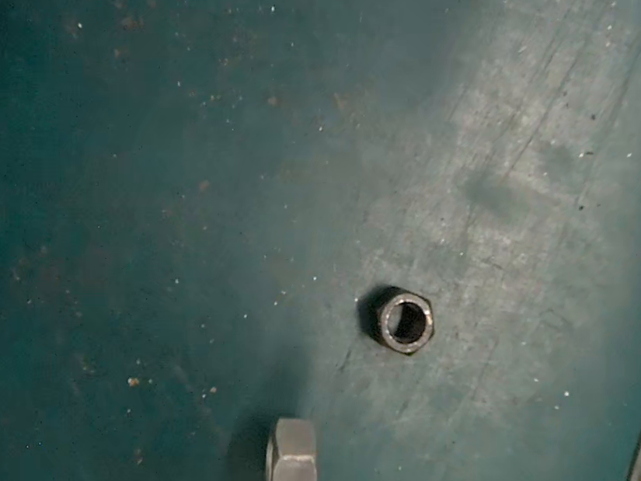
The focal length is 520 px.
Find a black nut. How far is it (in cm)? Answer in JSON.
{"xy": [400, 324], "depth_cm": 16.6}
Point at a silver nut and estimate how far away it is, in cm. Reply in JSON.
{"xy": [292, 476], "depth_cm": 14.2}
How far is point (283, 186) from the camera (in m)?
0.162
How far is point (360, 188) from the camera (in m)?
0.165
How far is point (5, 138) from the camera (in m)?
0.150
